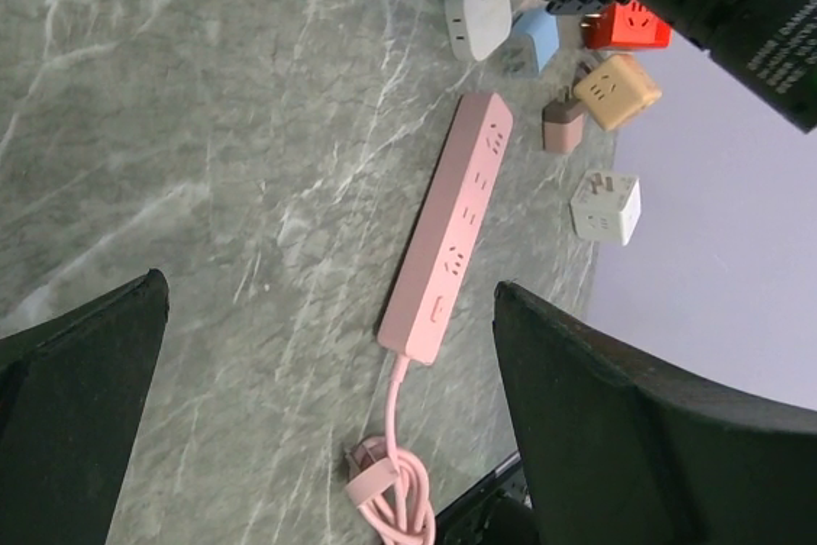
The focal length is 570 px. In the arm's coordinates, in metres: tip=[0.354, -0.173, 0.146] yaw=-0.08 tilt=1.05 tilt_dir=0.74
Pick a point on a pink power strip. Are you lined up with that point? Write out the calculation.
Pink power strip: pixel (448, 228)
Spot straight below the gripper: (91, 224)
Gap right in the picture ≈ 0.232 m
Gap up in the picture ≈ -0.030 m
Picture right, in the arm's axes = (cos(yaw), sin(yaw)) = (cos(-0.08), sin(-0.08)) = (0.997, -0.080)
Picture up, in the arm's axes = (-sin(yaw), cos(yaw)) = (0.080, 0.997)
Move = gap right * picture right + gap up * picture up = 0.232 * (0.997, -0.080) + (-0.030) * (0.080, 0.997) = (0.229, -0.048) m
Goal = tip + move = (0.354, -0.173) + (0.229, -0.048) = (0.583, -0.221) m
Distance to move = sqrt(0.229^2 + (-0.048)^2) = 0.234 m
Lined up (within 0.02 m)? 0.234 >= 0.02, so no
